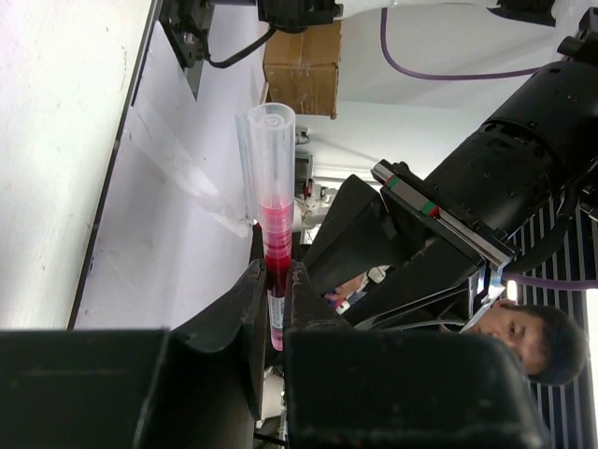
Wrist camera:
[request] Taking point (23,350) as the closer one, how much farther is point (522,125)? Roughly is fine. Use a full sentence.
[reply] The distance from the camera to point (522,125) minus the distance to point (23,350) comes out to 16 cm.
[request] Please tell me the depth of point (239,207) as seen from the camera. Roughly is fine. Use a full sentence.
[reply] The distance between the camera and point (239,207) comes out to 72 cm.
[request] How far is point (339,42) from point (59,161)? Roughly is fine. Use a full sentence.
[reply] The actual distance between point (339,42) and point (59,161) is close to 72 cm.
